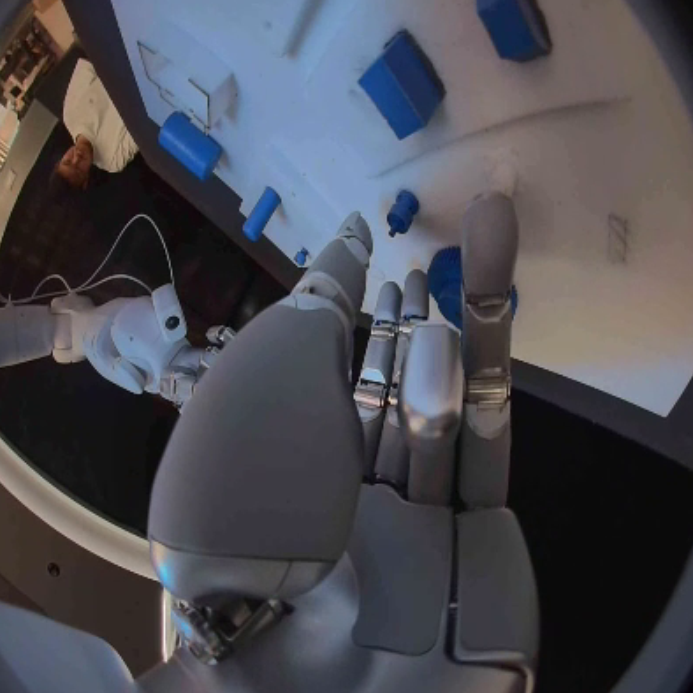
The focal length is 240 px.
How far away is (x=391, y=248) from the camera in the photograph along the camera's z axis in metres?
0.17

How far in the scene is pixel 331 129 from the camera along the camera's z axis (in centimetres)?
10.1

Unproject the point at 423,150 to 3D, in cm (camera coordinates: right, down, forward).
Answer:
(3.2, -6.3, 8.2)

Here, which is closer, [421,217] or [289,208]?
[421,217]

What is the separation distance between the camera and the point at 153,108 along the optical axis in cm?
16.0

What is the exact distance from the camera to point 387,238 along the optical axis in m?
0.16

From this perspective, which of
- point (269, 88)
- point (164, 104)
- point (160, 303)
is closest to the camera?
point (269, 88)

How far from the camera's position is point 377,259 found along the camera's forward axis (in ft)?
0.65

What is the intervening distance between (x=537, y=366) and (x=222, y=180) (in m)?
0.37

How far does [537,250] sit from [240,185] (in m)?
0.28

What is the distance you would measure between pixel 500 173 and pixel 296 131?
115 mm

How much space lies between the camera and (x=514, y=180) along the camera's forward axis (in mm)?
71

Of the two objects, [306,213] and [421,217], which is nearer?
[421,217]

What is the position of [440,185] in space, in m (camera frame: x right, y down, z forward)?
(0.046, -0.061, 0.100)

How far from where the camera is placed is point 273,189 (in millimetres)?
177

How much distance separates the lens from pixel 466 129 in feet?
0.21

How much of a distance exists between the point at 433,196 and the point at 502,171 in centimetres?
4.2

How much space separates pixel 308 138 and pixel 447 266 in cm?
10.3

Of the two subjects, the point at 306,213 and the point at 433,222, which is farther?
the point at 306,213

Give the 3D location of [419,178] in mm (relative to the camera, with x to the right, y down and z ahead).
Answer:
(37, -66, 105)

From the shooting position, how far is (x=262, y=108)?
0.12 meters

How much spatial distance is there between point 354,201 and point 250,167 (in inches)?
4.61

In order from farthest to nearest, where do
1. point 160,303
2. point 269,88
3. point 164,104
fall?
point 160,303 > point 164,104 > point 269,88
